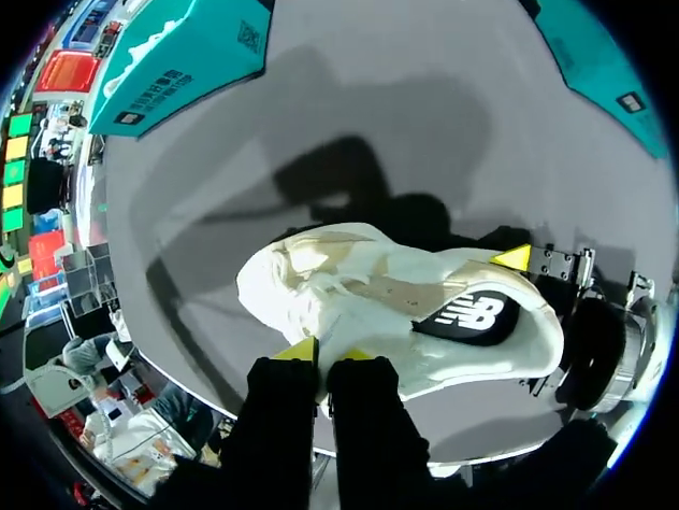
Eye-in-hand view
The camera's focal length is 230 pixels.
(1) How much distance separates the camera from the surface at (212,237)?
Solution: ~10.8 inches.
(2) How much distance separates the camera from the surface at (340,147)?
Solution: ~8.2 inches.
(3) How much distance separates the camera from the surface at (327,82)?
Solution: ~7.6 inches.
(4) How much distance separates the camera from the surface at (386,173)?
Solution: ~8.0 inches.
